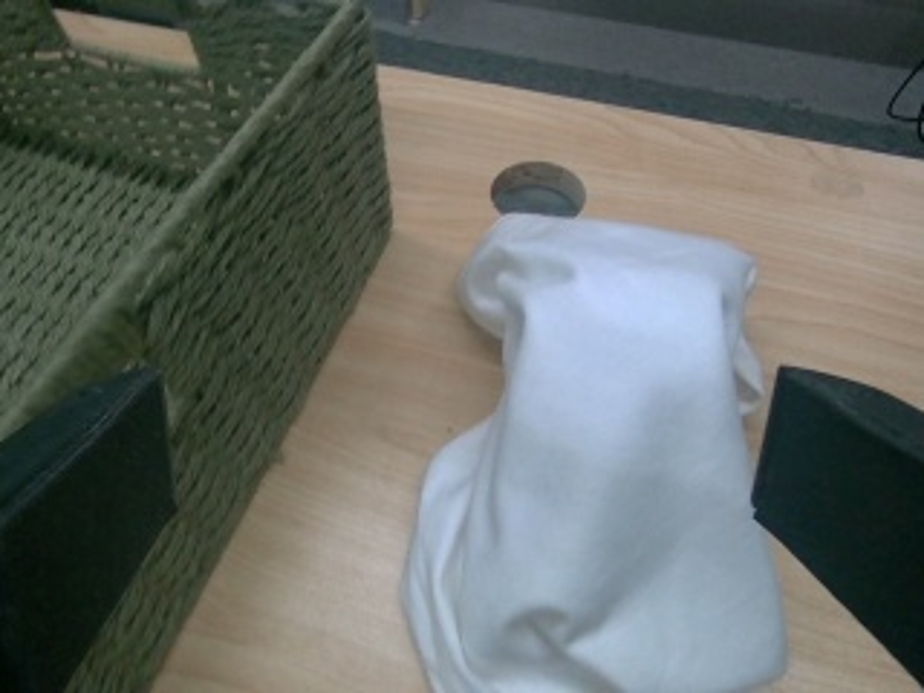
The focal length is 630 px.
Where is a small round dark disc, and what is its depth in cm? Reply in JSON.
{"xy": [538, 186], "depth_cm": 33.8}
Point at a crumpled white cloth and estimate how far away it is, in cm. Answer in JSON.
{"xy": [604, 477], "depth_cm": 17.8}
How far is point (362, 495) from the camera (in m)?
0.25
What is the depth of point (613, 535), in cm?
17.6
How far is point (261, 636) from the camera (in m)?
0.22
